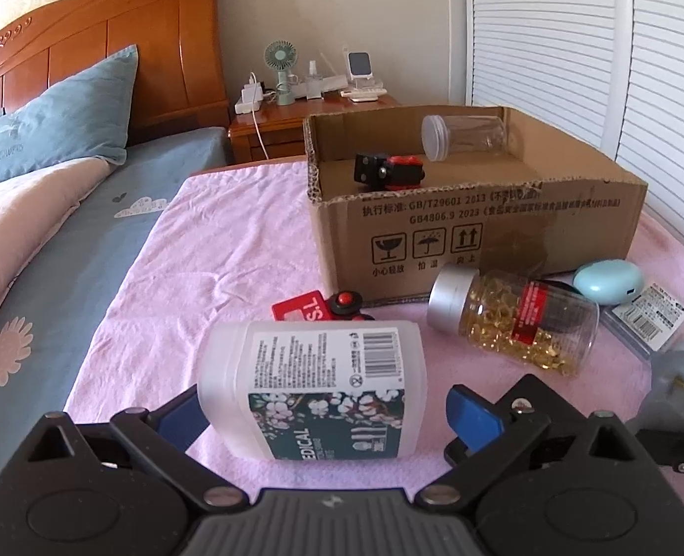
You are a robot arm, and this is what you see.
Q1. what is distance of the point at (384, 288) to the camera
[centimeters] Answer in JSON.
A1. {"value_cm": 22.3}

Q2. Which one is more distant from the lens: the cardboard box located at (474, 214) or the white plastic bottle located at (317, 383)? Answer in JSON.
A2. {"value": "cardboard box"}

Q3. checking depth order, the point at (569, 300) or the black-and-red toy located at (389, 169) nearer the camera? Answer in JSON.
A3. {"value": "point at (569, 300)"}

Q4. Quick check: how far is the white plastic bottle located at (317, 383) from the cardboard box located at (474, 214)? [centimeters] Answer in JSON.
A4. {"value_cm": 13.6}

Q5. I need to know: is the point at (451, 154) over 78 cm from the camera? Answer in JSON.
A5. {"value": false}

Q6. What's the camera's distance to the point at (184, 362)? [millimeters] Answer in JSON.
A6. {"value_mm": 206}

